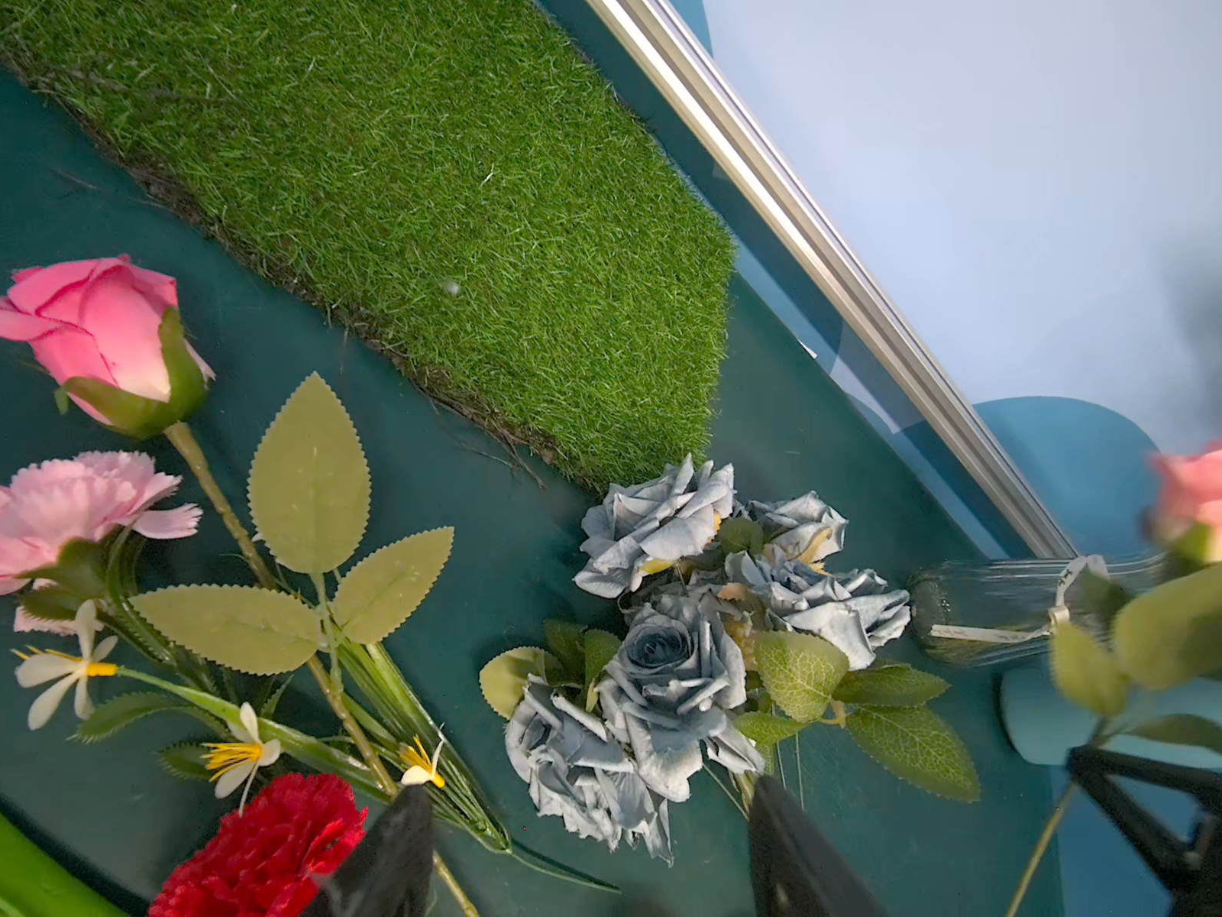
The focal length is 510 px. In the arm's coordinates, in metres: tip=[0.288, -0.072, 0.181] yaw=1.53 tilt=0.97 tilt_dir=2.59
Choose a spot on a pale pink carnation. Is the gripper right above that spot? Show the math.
Pale pink carnation: at (19, 532)
Going straight down, the gripper lands at: (373, 726)
Offset right in the picture ≈ -0.113 m
Offset up in the picture ≈ 0.055 m
Picture right, in the arm's axes = (cos(yaw), sin(yaw)) = (cos(1.53), sin(1.53)) = (0.041, 0.999)
Picture up, in the arm's axes = (-sin(yaw), cos(yaw)) = (-0.999, 0.041)
Move = offset right · picture right + offset up · picture up = -0.113 · (0.041, 0.999) + 0.055 · (-0.999, 0.041) = (-0.060, -0.111) m
New position = tip + move = (0.288, -0.072) + (-0.060, -0.111) = (0.228, -0.183) m
Distance to move = √((-0.060)² + (-0.111)²) = 0.126 m
Lined up (within 0.02 m)? 0.126 ≥ 0.02, so no
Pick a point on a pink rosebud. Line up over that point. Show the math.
Pink rosebud: at (97, 334)
Going straight down, the gripper lands at: (373, 726)
Offset right in the picture ≈ -0.111 m
Offset up in the picture ≈ 0.118 m
Picture right, in the arm's axes = (cos(yaw), sin(yaw)) = (cos(1.53), sin(1.53)) = (0.041, 0.999)
Picture up, in the arm's axes = (-sin(yaw), cos(yaw)) = (-0.999, 0.041)
Move = offset right · picture right + offset up · picture up = -0.111 · (0.041, 0.999) + 0.118 · (-0.999, 0.041) = (-0.122, -0.106) m
New position = tip + move = (0.288, -0.072) + (-0.122, -0.106) = (0.166, -0.178) m
Distance to move = √((-0.122)² + (-0.106)²) = 0.162 m
Lined up before moving (within 0.02 m)? 0.162 ≥ 0.02, so no
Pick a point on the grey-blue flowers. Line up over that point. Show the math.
Grey-blue flowers: at (669, 660)
Going straight down, the gripper lands at: (373, 726)
Offset right in the picture ≈ 0.119 m
Offset up in the picture ≈ 0.026 m
Picture right, in the arm's axes = (cos(yaw), sin(yaw)) = (cos(1.53), sin(1.53)) = (0.041, 0.999)
Picture up, in the arm's axes = (-sin(yaw), cos(yaw)) = (-0.999, 0.041)
Move = offset right · picture right + offset up · picture up = 0.119 · (0.041, 0.999) + 0.026 · (-0.999, 0.041) = (-0.021, 0.120) m
New position = tip + move = (0.288, -0.072) + (-0.021, 0.120) = (0.267, 0.048) m
Distance to move = √((-0.021)² + 0.120²) = 0.122 m
Lined up before moving (within 0.02 m)? 0.122 ≥ 0.02, so no
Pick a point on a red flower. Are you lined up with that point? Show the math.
Red flower: at (264, 849)
Going straight down, the gripper lands at: (373, 726)
Offset right in the picture ≈ -0.038 m
Offset up in the picture ≈ -0.030 m
Picture right, in the arm's axes = (cos(yaw), sin(yaw)) = (cos(1.53), sin(1.53)) = (0.041, 0.999)
Picture up, in the arm's axes = (-sin(yaw), cos(yaw)) = (-0.999, 0.041)
Move = offset right · picture right + offset up · picture up = -0.038 · (0.041, 0.999) + (-0.030) · (-0.999, 0.041) = (0.028, -0.039) m
New position = tip + move = (0.288, -0.072) + (0.028, -0.039) = (0.316, -0.111) m
Distance to move = √(0.028² + (-0.039)²) = 0.048 m
Lined up (within 0.02 m)? 0.048 ≥ 0.02, so no
